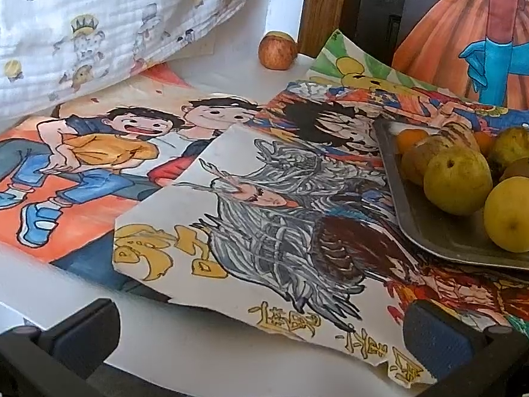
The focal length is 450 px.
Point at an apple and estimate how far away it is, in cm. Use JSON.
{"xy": [278, 50], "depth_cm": 72.0}
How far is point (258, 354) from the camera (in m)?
0.172
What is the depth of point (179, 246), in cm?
22.2
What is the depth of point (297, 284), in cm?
20.8
